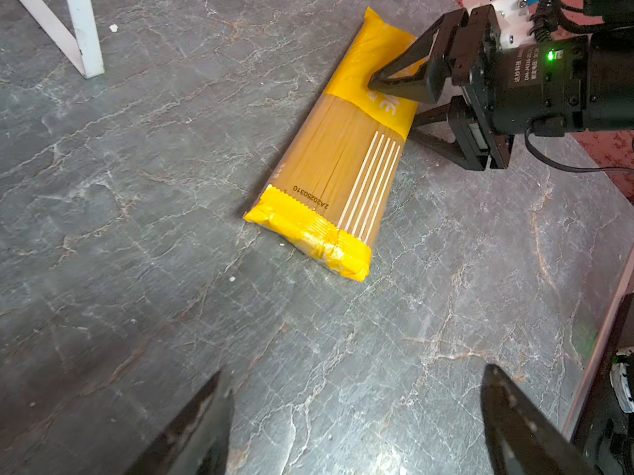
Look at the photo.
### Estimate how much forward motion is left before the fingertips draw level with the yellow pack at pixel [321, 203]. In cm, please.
14.9 cm.

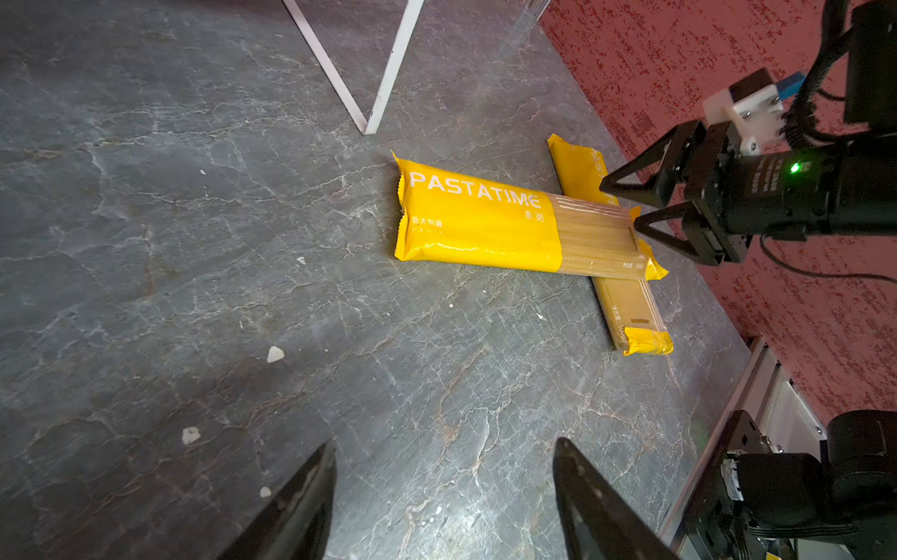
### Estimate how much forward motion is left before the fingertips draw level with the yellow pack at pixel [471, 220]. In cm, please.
19.3 cm.

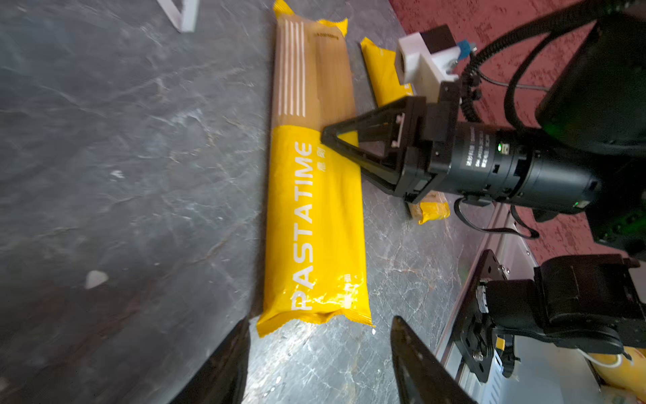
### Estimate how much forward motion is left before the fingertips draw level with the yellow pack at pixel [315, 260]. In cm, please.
7.4 cm.

